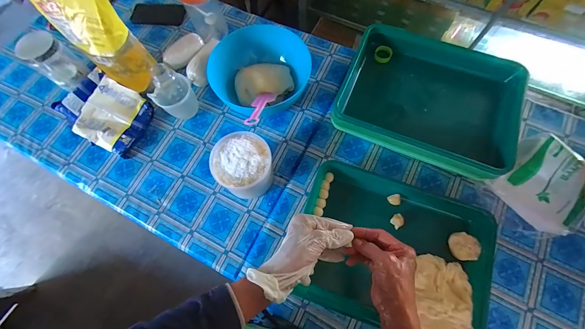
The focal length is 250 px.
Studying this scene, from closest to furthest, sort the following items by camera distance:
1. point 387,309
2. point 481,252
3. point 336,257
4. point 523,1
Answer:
point 387,309, point 336,257, point 481,252, point 523,1

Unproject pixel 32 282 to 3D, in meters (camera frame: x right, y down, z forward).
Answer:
(-1.182, 0.535, 1.155)

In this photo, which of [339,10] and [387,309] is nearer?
[387,309]

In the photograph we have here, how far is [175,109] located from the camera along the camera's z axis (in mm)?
661

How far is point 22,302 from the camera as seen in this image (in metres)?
1.12

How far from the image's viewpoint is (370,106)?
574 mm

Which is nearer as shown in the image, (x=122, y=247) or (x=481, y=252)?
(x=481, y=252)

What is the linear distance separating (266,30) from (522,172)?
0.64m

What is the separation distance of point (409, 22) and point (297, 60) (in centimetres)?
89.8

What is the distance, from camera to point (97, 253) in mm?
1254

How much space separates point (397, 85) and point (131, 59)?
2.098 ft

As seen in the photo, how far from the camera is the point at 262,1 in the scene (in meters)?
1.36

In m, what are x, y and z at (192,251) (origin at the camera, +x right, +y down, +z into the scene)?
(-0.223, 0.194, 0.568)

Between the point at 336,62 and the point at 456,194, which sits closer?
the point at 456,194

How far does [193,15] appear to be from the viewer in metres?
0.70

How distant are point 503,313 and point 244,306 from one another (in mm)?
490

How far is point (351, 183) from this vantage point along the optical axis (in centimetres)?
55.4

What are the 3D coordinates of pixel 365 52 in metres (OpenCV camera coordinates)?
(0.174, -0.268, 0.608)

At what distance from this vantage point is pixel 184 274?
115.5 centimetres

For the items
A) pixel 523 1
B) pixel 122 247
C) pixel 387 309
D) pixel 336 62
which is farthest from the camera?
pixel 122 247

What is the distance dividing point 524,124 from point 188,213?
2.668ft

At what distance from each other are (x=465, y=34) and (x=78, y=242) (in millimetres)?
2123

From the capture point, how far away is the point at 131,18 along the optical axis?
790 millimetres
